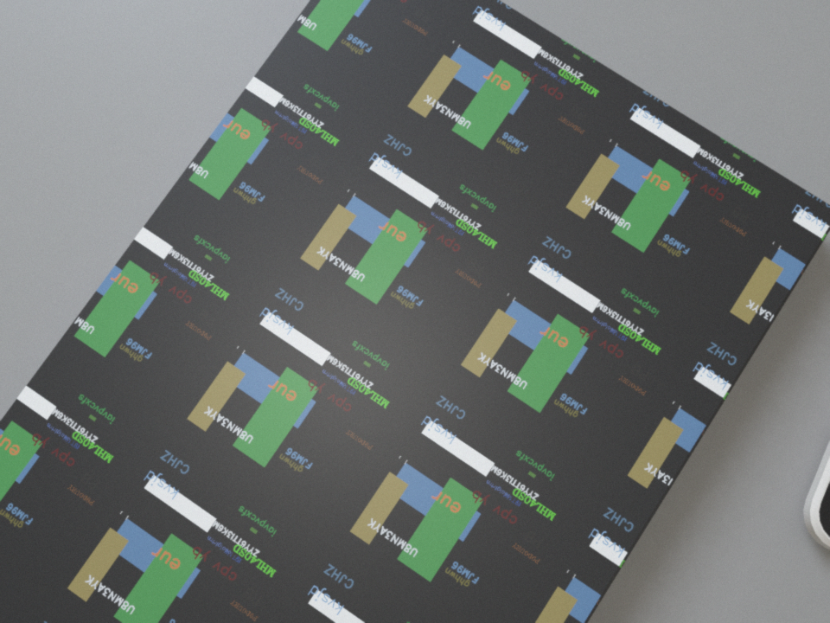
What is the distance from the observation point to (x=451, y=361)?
288 mm

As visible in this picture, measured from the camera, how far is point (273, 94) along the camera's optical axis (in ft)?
0.991

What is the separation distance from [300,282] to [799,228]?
0.478 feet

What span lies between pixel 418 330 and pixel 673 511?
93 millimetres

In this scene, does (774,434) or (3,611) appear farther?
(774,434)

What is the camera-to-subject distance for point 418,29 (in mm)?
306

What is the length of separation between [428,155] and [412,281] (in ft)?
0.125

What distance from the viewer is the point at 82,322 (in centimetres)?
29.0

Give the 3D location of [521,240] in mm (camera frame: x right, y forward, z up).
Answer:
(31, 294, 20)

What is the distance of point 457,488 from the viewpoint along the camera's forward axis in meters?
0.282

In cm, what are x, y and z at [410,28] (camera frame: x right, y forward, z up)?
(-0.1, 30.6, 8.5)

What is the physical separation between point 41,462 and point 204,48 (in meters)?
0.138

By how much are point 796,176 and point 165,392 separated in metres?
0.203

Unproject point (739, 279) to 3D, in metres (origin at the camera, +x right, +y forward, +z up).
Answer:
(0.094, 0.292, 0.009)

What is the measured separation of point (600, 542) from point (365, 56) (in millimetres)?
157

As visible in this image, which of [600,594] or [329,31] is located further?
[329,31]

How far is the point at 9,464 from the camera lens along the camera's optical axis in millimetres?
284

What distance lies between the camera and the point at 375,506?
0.282m

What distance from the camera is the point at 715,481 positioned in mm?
301

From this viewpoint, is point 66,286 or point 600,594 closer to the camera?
point 600,594

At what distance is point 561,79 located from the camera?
30.3 centimetres
